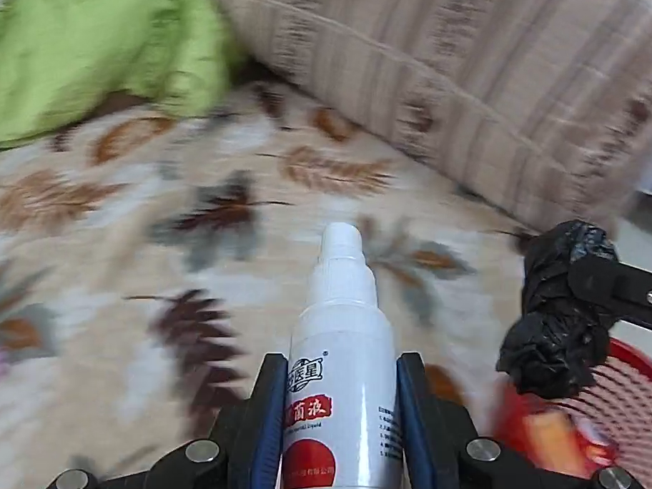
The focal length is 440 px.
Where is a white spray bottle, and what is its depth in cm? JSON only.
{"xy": [342, 406], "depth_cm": 9.6}
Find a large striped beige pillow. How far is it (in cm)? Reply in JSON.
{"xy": [452, 63], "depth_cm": 50.3}
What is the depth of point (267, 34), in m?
0.674
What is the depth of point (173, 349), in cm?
28.8
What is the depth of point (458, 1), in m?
0.468
